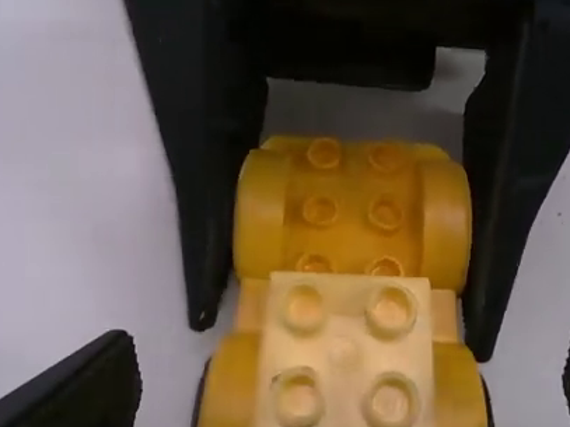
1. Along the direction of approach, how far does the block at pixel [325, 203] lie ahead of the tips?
4.9 centimeters.
